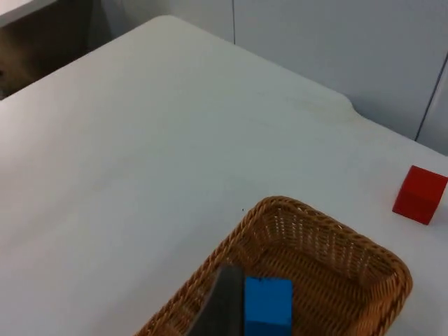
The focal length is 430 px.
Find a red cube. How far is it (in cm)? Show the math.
Location: (418, 194)
Opposite edges: (410, 218), (429, 171)
Apparent span = sqrt((429 - 410)^2 + (218 - 171)^2) = 51 px
Real span: about 6.7 cm
Depth = focal length * real span / apparent span = 430 * 6.7 / 51 = 56.5 cm
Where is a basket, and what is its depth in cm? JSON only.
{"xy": [294, 211], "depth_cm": 51.9}
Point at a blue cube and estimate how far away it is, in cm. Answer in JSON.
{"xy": [267, 304], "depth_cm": 43.8}
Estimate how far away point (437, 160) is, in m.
0.65
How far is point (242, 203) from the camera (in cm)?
61.4
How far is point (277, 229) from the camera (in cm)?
54.3
